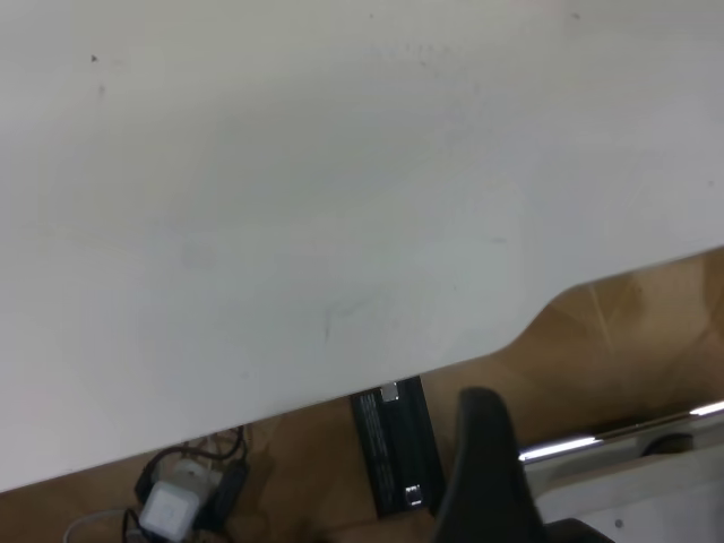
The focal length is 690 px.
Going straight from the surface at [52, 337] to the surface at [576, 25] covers 0.351 meters.
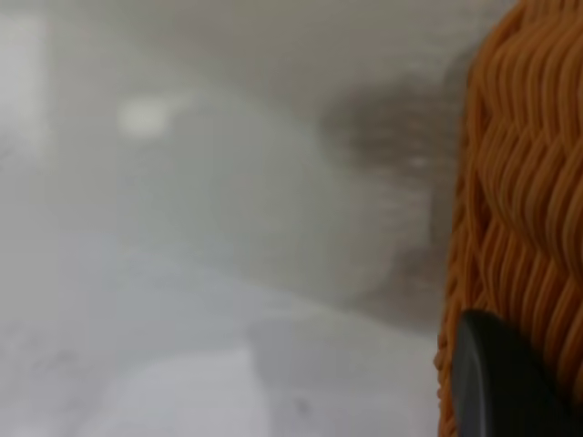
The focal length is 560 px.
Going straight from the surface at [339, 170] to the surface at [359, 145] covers 0.010 meters.
